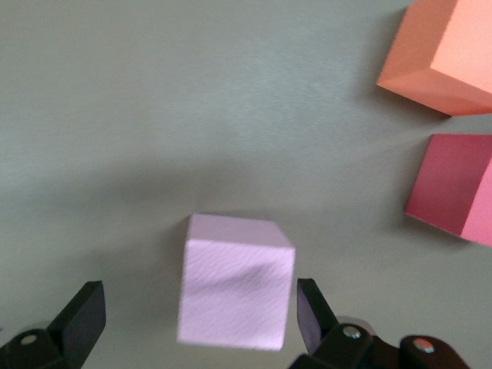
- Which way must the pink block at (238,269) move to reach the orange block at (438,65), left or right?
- Right
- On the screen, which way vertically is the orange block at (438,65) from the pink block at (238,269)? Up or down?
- Up
